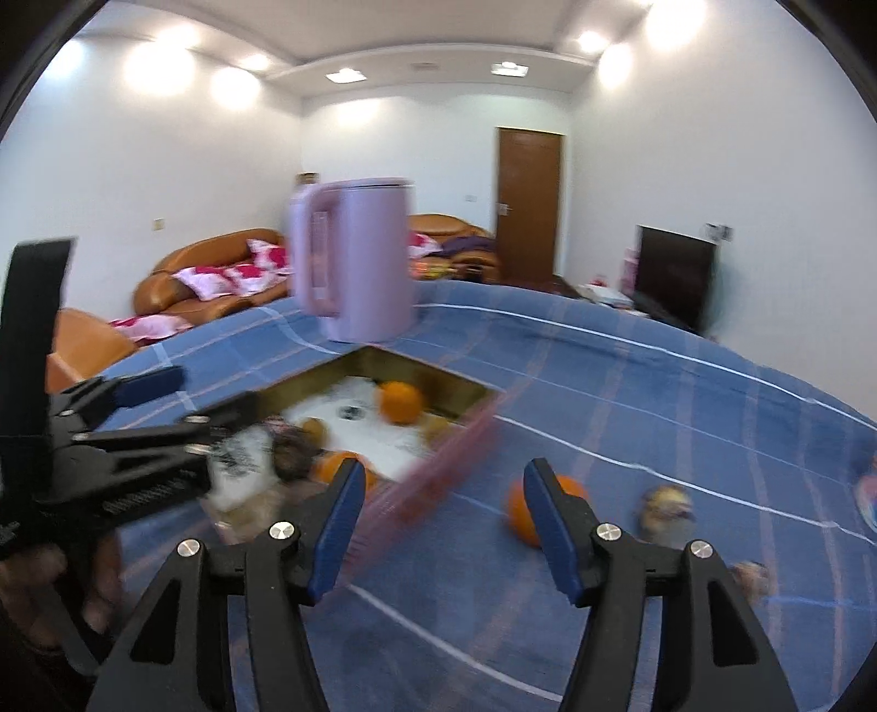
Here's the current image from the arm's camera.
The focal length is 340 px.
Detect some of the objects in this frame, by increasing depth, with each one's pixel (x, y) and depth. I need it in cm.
pink rectangular box: [391, 507]; 15.4 cm
orange fruit: [519, 518]; 17.1 cm
orange fruit: [327, 466]; 19.1 cm
brown mottled egg: [293, 453]; 20.1 cm
orange fruit: [400, 403]; 26.3 cm
pink electric kettle: [349, 239]; 36.5 cm
black television: [673, 280]; 137.4 cm
brown leather sofa: [160, 292]; 156.3 cm
red and white pillow: [208, 283]; 177.8 cm
red and white pillow: [248, 279]; 212.1 cm
red and white pillow: [268, 256]; 257.2 cm
red and white pillow: [420, 245]; 326.3 cm
brown wooden door: [529, 164]; 348.6 cm
brown leather sofa: [442, 228]; 354.2 cm

